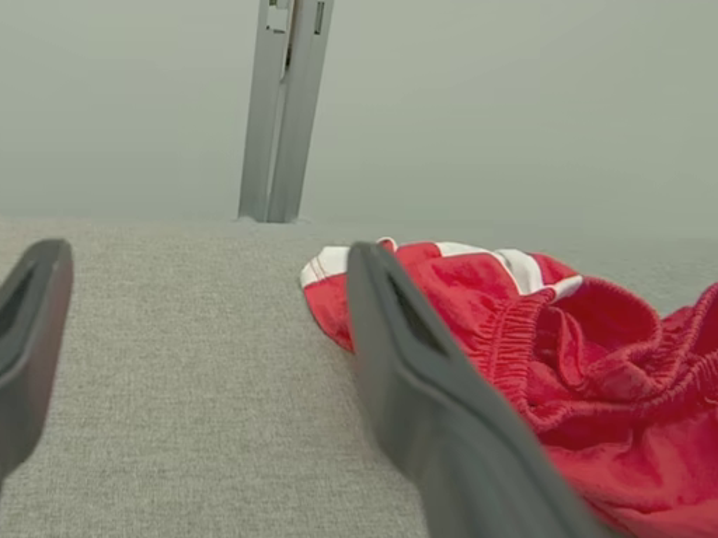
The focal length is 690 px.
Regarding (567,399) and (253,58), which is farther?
(253,58)

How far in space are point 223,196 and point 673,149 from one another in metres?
0.573

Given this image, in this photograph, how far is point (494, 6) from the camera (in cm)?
81.1

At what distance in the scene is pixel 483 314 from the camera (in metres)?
0.321

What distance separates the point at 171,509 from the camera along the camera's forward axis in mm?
267

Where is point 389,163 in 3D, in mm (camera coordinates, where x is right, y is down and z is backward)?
(35, -132, -870)

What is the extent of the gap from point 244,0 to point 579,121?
0.441m

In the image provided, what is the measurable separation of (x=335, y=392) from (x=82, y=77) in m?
0.541

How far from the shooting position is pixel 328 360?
372 mm

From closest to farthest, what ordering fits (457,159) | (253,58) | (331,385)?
(331,385) < (253,58) < (457,159)

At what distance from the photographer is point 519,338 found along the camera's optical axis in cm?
31.0

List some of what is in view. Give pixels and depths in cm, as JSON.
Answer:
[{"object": "garment", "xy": [630, 419], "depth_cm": 30.8}]

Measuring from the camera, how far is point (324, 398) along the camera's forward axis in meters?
0.344

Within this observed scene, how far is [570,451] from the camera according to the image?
300 millimetres

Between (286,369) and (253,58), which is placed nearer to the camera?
(286,369)

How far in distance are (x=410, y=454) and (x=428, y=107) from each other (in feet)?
2.610

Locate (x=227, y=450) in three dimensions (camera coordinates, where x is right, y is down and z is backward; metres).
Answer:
(-0.057, 0.080, -0.301)

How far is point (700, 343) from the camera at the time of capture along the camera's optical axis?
0.325 meters
